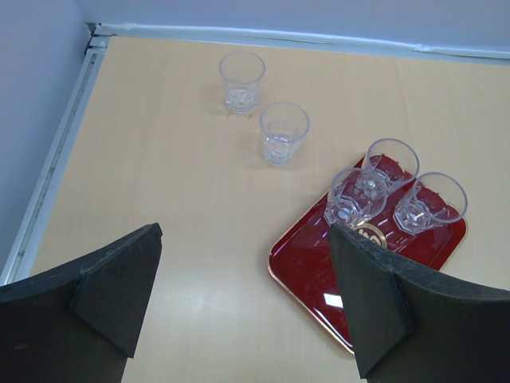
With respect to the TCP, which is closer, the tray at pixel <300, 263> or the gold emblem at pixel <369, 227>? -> tray
